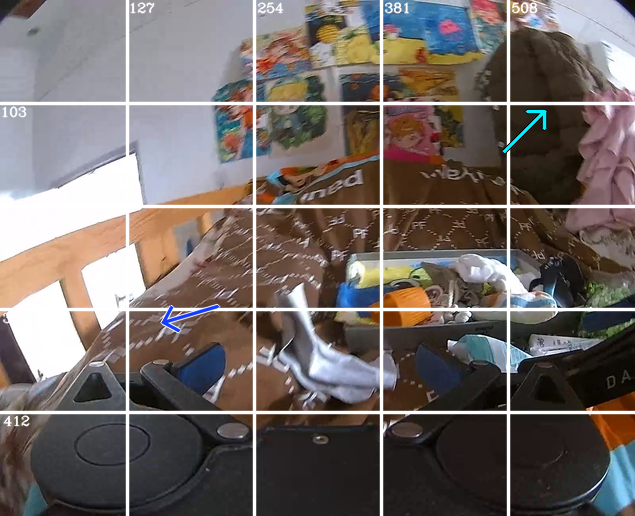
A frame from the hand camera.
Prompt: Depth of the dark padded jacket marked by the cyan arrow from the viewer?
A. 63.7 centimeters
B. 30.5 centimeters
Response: A

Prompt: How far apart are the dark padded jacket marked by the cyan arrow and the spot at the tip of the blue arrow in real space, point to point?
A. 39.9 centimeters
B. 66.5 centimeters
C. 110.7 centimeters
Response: C

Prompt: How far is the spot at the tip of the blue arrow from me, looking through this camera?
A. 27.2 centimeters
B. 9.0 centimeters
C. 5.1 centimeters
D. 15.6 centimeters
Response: A

